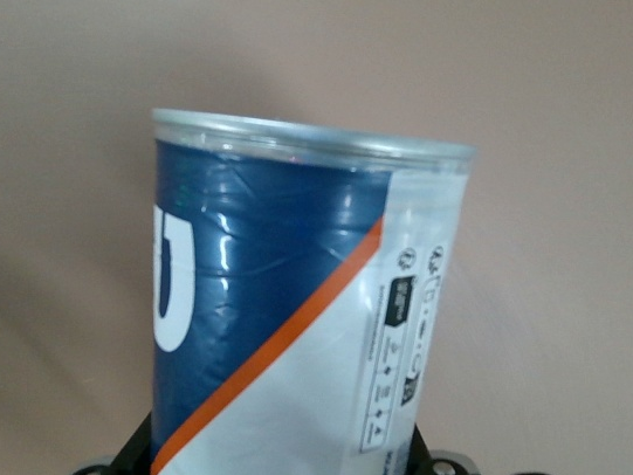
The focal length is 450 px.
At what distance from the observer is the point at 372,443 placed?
105mm

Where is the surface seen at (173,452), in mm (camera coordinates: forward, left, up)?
(105, 34, -51)

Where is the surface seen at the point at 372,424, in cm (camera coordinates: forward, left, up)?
(10.4, -1.3, -4.3)

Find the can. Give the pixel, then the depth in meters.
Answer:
(296, 335), 0.094 meters

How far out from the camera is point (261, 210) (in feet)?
0.299

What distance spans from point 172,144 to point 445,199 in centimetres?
11.4

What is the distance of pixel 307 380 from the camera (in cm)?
9.6

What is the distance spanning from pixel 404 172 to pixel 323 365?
0.044 meters

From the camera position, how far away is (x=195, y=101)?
252 millimetres

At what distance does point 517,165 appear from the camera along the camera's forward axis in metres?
0.252

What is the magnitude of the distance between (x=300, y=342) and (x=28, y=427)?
0.880ft

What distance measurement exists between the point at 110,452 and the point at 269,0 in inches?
11.09

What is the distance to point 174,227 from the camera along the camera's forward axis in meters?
0.099

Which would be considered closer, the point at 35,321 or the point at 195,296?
the point at 195,296

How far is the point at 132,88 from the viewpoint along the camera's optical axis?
252 millimetres

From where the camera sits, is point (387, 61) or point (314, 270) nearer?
point (314, 270)

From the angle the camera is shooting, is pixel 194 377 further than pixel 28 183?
No

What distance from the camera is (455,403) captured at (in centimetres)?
26.6
